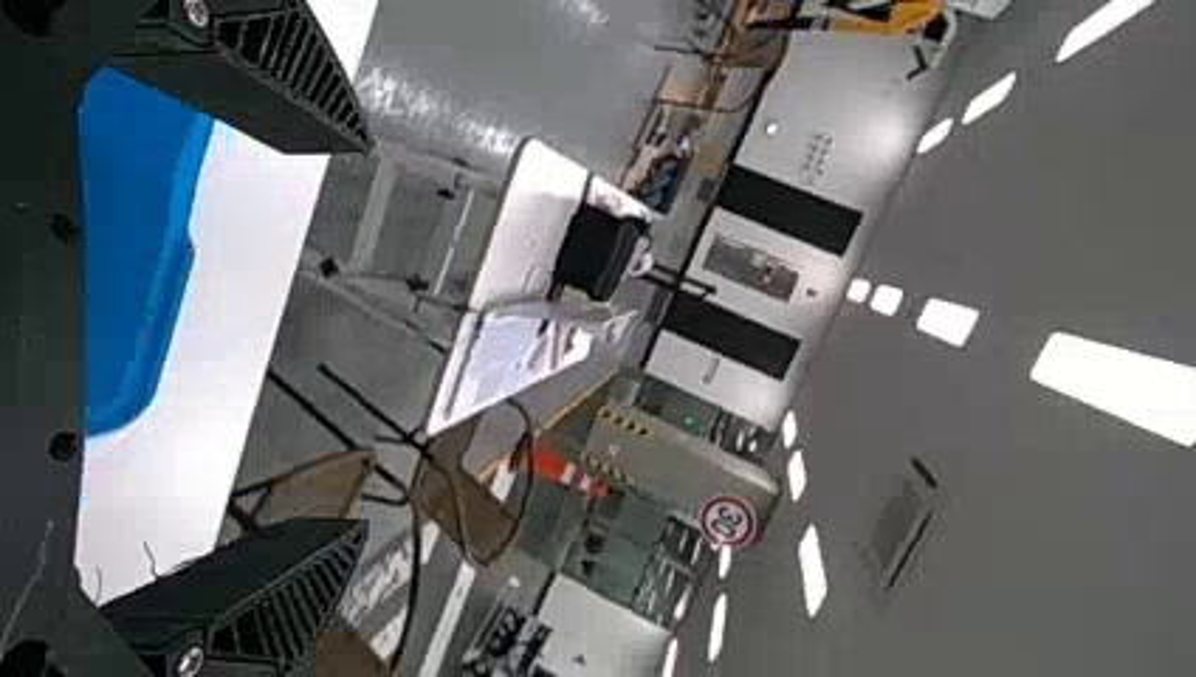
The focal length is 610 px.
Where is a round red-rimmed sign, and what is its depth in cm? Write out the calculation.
Location: (729, 514)
Edges: (700, 517), (758, 526)
Size in the image = √((758 - 700)² + (526 - 517)²) = 59 px
Actual size ≈ 46.7 cm
Distance from the camera = focal length × actual size / size in the image = 610 × 46.7 / 59 = 482.8 cm
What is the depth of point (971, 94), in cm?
775.1
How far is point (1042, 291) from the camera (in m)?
3.598
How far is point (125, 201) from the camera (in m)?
0.339
